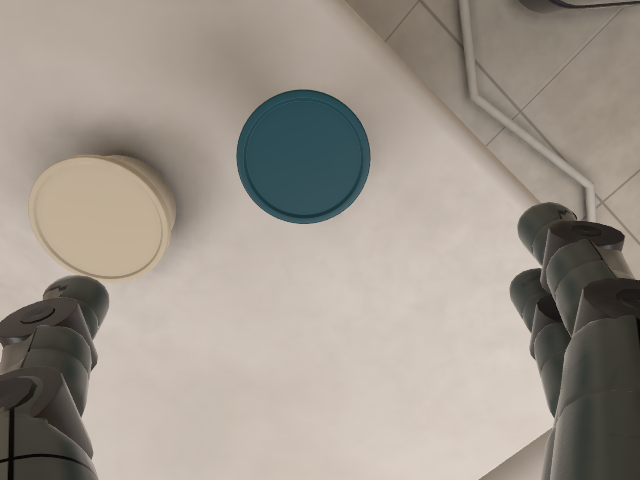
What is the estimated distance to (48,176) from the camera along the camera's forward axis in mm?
342

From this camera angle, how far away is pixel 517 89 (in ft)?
3.836

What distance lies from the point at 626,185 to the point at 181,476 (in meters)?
1.517

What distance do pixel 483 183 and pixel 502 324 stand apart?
0.191 m

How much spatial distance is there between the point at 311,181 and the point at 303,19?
174 mm

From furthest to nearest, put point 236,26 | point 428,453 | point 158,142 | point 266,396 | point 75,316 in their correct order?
point 428,453
point 266,396
point 158,142
point 236,26
point 75,316

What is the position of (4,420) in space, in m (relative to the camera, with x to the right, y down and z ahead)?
(-0.054, 0.031, 0.067)

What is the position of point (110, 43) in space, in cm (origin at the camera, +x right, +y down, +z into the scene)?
(-19.1, -17.9, 35.6)

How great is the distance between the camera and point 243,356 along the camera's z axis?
49.9 centimetres

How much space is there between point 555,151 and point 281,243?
1168 millimetres

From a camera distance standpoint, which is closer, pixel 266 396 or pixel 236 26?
pixel 236 26

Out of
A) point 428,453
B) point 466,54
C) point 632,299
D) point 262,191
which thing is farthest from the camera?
point 466,54

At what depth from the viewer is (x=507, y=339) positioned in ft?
1.653

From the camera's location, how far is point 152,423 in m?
0.538

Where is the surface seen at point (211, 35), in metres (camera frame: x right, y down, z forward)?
(-0.099, -0.187, 0.357)

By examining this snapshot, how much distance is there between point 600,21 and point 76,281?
1.457 meters

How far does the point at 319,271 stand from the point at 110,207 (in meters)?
0.225

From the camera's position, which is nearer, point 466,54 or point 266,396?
point 266,396

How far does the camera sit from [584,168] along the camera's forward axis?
1272mm

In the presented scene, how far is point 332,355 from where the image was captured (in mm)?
504

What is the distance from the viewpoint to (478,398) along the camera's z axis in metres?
0.542

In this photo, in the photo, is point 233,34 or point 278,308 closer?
point 233,34

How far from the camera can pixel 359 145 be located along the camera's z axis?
0.895ft
